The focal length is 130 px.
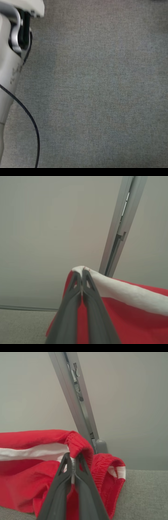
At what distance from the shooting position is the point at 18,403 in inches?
19.91

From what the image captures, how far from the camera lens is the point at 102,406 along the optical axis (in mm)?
407

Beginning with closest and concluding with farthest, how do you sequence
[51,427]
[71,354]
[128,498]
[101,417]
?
[128,498]
[71,354]
[101,417]
[51,427]

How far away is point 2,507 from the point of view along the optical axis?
0.20 meters

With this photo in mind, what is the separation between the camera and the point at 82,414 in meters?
0.44

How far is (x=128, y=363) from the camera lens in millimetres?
323

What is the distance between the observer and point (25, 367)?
1.347 ft

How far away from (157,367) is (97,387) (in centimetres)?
14.9

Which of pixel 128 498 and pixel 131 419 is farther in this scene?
pixel 131 419

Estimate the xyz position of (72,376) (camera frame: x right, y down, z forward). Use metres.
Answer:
(-0.036, -0.176, 0.383)

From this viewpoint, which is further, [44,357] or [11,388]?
[11,388]

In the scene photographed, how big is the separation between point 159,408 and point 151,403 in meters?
0.03

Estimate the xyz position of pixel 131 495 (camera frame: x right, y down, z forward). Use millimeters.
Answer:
(62, 77, 166)

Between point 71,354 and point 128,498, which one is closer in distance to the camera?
point 128,498

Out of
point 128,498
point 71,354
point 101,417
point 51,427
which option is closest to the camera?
point 128,498

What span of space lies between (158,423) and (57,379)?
12.77 inches

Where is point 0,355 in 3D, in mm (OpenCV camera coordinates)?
(-285, -276, 415)

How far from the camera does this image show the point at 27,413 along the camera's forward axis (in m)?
0.52

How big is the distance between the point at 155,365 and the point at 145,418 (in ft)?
0.44

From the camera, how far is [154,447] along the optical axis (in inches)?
16.70

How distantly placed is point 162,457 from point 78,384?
359mm

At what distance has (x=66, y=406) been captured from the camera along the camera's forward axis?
1.433ft

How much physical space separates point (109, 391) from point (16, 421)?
0.44 m
